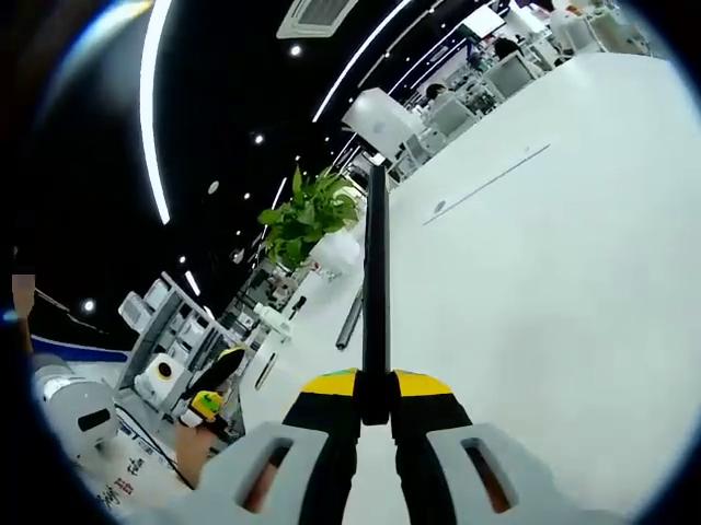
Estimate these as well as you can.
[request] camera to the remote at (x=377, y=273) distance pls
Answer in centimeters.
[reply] 11.1
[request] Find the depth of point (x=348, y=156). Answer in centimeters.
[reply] 512.5
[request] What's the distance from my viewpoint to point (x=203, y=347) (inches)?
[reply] 72.7
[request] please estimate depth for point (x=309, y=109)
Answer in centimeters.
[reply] 346.7
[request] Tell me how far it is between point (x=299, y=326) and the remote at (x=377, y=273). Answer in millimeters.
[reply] 740
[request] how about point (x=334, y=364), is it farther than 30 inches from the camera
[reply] No.
